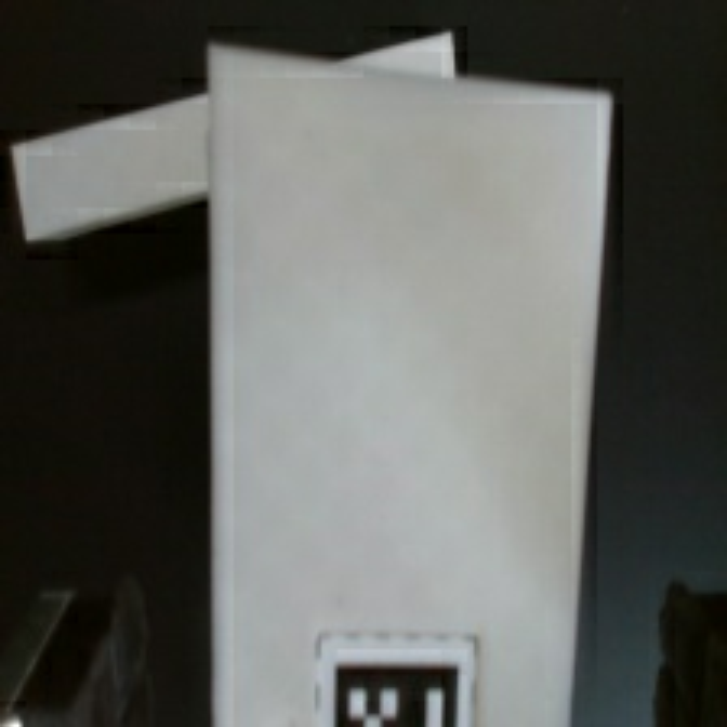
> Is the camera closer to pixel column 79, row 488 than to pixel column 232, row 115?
No.
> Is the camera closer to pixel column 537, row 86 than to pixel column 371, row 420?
No.
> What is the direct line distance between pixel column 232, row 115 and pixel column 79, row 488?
20.1cm.
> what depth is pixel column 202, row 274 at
23.0cm.
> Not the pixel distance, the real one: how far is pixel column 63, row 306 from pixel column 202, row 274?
6.0cm.
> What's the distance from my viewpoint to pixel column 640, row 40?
23.8cm.
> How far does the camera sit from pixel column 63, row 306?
22.5cm.
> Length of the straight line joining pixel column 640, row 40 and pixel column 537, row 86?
5.0cm.
